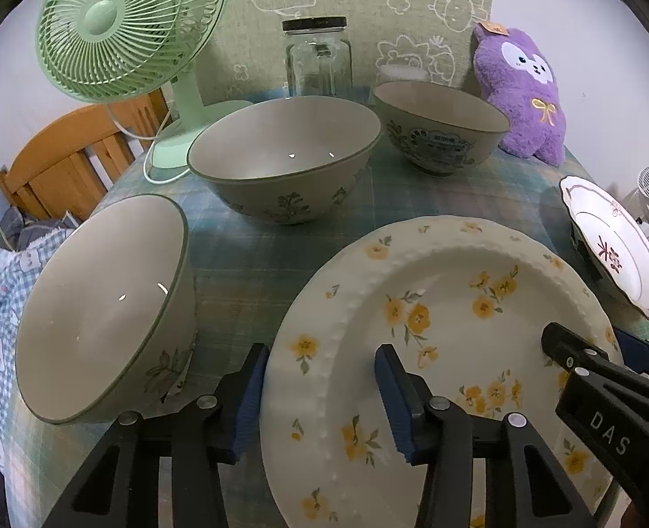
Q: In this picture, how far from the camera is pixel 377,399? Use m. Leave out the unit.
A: 0.112
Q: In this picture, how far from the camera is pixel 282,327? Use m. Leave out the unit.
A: 0.114
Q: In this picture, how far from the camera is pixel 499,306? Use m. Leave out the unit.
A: 0.137
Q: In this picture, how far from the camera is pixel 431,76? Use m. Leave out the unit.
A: 0.339
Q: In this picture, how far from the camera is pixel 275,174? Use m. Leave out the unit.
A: 0.203
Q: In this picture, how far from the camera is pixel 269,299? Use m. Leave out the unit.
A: 0.164
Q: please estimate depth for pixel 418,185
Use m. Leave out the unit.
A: 0.226
